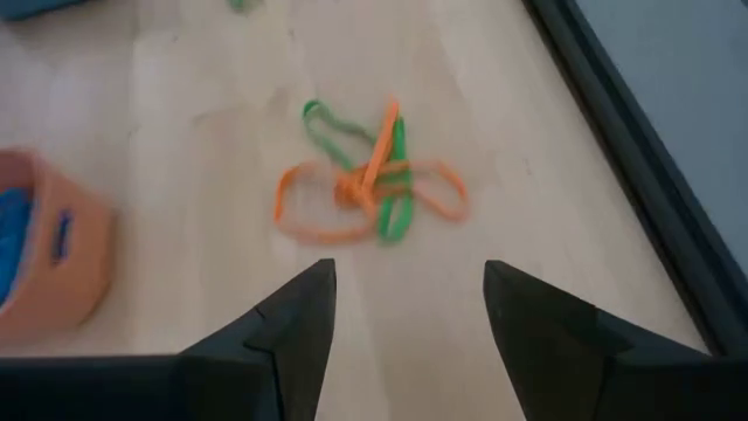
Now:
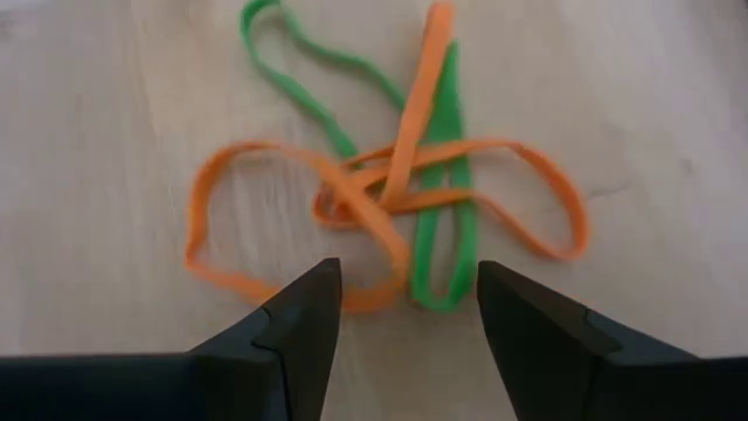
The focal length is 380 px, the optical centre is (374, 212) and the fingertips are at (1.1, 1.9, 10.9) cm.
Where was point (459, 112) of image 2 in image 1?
[404, 147]
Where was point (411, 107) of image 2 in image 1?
[377, 149]
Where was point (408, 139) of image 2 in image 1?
[375, 160]
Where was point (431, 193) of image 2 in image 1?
[388, 185]
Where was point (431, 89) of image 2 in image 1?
[388, 137]
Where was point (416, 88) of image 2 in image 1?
[379, 141]
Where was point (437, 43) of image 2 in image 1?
[389, 121]
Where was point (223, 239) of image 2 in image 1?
[291, 211]
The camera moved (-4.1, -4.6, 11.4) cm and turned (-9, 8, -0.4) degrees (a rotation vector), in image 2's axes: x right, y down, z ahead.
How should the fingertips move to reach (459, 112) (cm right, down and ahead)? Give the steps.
Same point in image 1: (404, 147)
Lens distortion: small
Corrected for the turn = (404, 147) rotated by (9, -8, 0.4) degrees = (352, 83)
Shift in x = 352 - 459 = -107 px
Pixels from centre = 352 - 374 = -22 px
Depth = (focal length * move right - pixels from centre * move ahead) / shift = (380 * (-4.1) - (-22) * 11.4) / (-107) = (-1558 - (-250.8)) / (-107) = -1307.2 / (-107) = 12.2 cm
Right of the camera = (x - centre x) * depth / focal length = (459 - 374) * 12.2 / 380 = 2.7 cm
Down from the camera = (y - centre y) * depth / focal length = (112 - 212) * 12.2 / 380 = -3.2 cm
From the fingertips = (right, down, depth) - fingertips = (2.7, -3.2, 12.2) - (1.1, 1.9, 10.9) = (1.6, -5.1, 1.3) cm
Would closing now pinch that exact spot? no
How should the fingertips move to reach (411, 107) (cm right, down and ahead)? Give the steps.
Same point in image 1: (377, 149)
Lens distortion: small
Corrected for the turn = (377, 149) rotated by (9, -8, 0.4) degrees = (323, 84)
Shift in x = 323 - 411 = -88 px
Pixels from centre = 323 - 374 = -51 px
Depth = (focal length * move right - pixels from centre * move ahead) / shift = (380 * (-4.1) - (-51) * 11.4) / (-88) = (-1558 - (-581.4)) / (-88) = -976.6 / (-88) = 11.1 cm
Right of the camera = (x - centre x) * depth / focal length = (411 - 374) * 11.1 / 380 = 1.1 cm
Down from the camera = (y - centre y) * depth / focal length = (107 - 212) * 11.1 / 380 = -3.1 cm
From the fingertips = (right, down, depth) - fingertips = (1.1, -3.1, 11.1) - (1.1, 1.9, 10.9) = (0.0, -5.0, 0.2) cm
Would closing now pinch that exact spot? no
